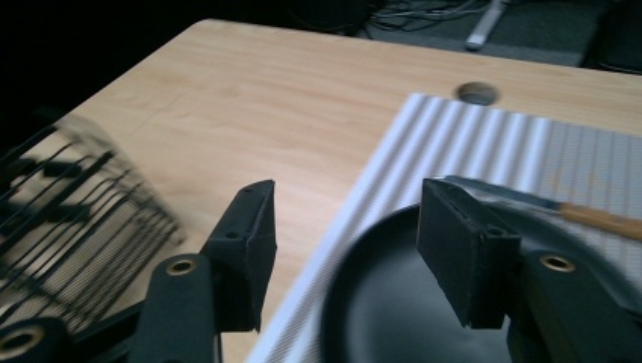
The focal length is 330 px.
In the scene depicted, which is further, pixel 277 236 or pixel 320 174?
pixel 320 174

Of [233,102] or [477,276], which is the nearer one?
[477,276]

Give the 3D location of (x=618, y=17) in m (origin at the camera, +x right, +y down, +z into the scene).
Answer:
(0.765, -0.421, 0.842)

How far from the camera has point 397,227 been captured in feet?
0.894

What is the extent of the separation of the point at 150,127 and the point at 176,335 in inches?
18.32

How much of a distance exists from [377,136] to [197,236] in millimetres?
219

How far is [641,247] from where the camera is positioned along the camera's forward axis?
25.3cm

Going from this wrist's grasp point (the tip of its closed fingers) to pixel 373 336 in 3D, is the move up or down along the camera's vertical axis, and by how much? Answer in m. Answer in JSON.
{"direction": "down", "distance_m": 0.106}

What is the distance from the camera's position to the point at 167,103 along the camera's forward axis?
484 mm

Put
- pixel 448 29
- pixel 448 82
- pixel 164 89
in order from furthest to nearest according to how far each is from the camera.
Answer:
pixel 448 29 > pixel 164 89 > pixel 448 82

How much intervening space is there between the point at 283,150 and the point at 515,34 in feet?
5.564

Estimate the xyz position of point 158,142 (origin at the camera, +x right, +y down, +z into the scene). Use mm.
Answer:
(-212, -50, 429)

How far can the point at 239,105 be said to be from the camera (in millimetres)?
454

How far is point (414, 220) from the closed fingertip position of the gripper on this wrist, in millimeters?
178

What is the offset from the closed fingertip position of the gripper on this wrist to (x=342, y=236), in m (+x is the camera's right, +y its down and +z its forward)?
(0.011, 0.044, 0.186)

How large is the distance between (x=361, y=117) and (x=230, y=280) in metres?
0.348

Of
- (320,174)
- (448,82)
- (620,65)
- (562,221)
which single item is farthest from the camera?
(620,65)

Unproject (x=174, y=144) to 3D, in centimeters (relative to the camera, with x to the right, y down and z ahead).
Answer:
(-18.7, -4.7, 42.2)

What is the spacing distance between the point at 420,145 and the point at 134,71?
19.67 inches

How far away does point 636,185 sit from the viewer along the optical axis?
286 mm

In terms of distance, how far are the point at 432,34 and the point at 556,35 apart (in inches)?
21.87

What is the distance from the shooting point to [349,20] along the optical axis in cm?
166.2

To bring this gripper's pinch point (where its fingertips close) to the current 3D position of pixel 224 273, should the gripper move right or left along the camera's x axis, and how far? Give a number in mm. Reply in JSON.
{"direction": "left", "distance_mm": 29}

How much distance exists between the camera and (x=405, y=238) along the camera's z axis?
27.3 centimetres

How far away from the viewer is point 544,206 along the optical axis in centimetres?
28.2

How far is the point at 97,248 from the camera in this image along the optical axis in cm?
33.5
